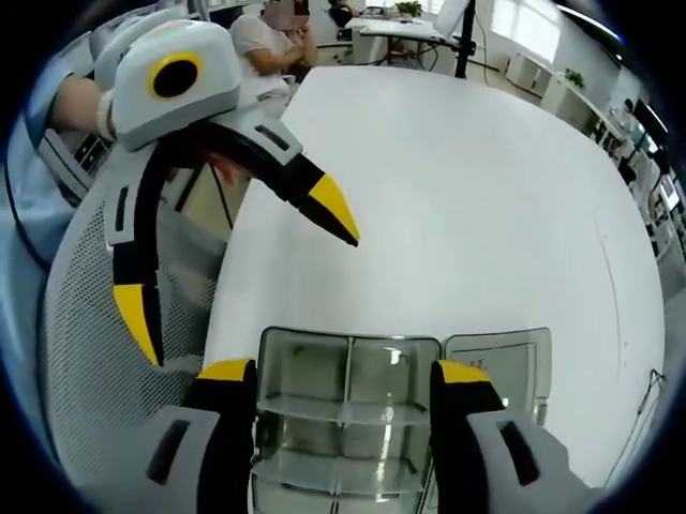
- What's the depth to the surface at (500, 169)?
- 247 mm
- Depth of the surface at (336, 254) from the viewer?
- 207 mm
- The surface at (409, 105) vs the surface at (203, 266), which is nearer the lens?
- The surface at (203, 266)
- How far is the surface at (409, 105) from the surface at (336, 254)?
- 315 mm
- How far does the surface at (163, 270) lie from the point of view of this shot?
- 169 mm
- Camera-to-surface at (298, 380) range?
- 162 mm
